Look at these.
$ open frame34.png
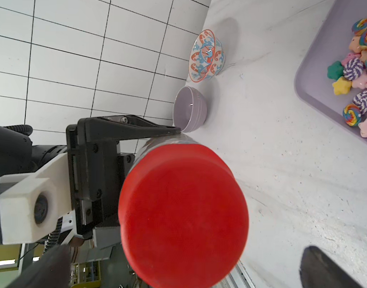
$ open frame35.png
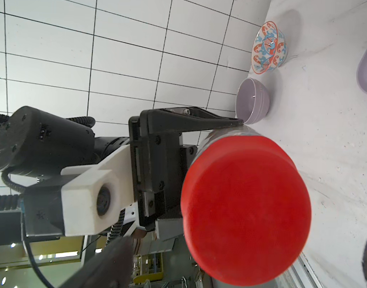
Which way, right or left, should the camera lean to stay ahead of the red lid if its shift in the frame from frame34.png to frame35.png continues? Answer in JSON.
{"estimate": "right"}
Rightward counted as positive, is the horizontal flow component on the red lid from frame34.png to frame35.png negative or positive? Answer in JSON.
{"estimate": "positive"}
